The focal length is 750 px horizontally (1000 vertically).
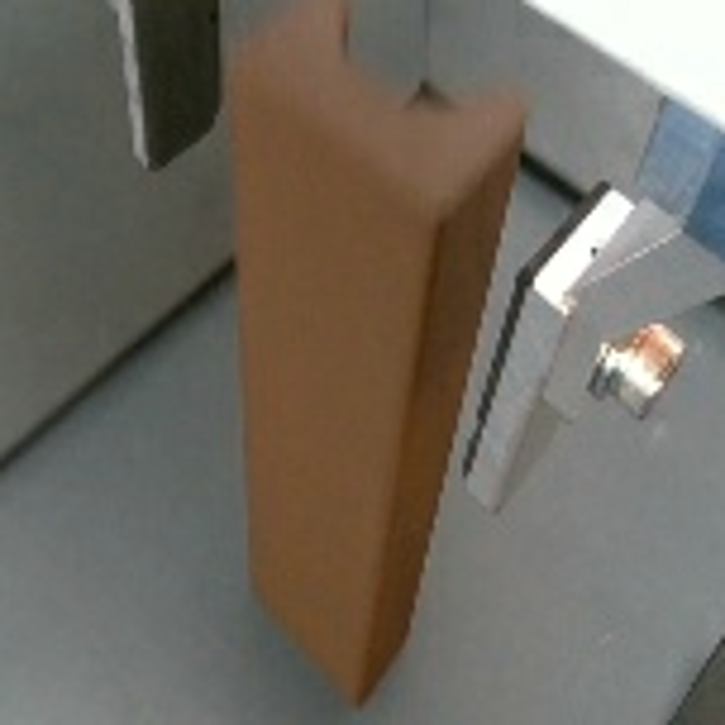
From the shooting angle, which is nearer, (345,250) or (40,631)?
(345,250)

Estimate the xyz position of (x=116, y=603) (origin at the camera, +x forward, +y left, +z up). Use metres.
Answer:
(0.239, 0.082, -0.060)

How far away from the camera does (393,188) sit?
12.2 cm

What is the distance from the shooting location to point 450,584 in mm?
256

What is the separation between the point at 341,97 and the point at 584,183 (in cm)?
24.2

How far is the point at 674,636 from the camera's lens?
0.835 ft

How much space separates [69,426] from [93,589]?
0.054 metres

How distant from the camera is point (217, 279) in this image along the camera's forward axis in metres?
0.317

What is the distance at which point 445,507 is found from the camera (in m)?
0.271

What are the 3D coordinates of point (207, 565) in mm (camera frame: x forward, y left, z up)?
(250, 53, -52)

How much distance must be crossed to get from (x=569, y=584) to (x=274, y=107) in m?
0.179

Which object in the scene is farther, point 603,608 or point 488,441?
point 603,608

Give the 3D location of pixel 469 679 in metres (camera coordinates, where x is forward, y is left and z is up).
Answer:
(0.239, -0.034, -0.076)

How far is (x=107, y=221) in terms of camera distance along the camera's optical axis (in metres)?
0.280

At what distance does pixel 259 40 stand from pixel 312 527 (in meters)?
0.094

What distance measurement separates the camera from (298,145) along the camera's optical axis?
132 mm

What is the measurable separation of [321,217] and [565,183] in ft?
0.805

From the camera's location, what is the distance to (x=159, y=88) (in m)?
0.137

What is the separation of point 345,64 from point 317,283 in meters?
0.030

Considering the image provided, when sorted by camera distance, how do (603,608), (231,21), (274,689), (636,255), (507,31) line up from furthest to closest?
1. (507,31)
2. (231,21)
3. (603,608)
4. (274,689)
5. (636,255)

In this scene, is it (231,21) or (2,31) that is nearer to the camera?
(2,31)

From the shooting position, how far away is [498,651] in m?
0.246

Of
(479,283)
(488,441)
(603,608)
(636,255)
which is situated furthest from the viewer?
(603,608)
